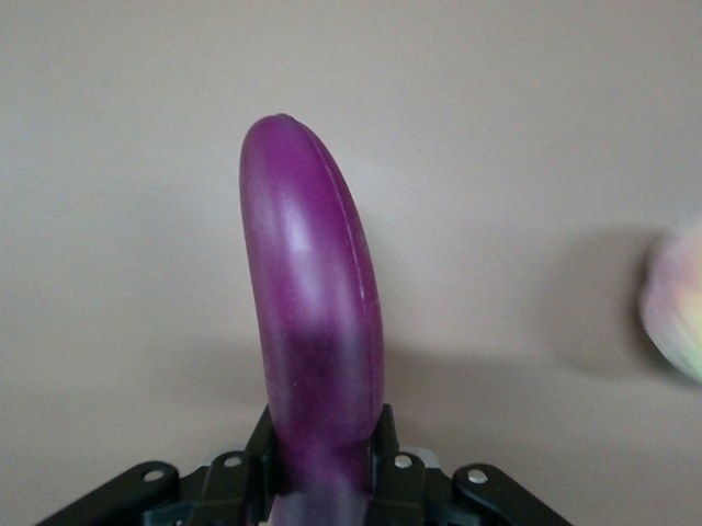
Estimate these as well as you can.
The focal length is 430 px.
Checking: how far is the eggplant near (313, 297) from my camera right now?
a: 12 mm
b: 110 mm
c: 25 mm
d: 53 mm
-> b
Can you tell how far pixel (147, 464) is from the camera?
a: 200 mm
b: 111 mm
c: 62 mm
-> b
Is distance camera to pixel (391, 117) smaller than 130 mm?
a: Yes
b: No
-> b
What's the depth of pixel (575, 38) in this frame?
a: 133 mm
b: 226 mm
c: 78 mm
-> b
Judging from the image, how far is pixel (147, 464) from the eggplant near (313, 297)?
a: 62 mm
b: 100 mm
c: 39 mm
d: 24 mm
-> a
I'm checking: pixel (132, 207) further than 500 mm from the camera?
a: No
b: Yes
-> a
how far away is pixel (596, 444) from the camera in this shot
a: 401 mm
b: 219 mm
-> b
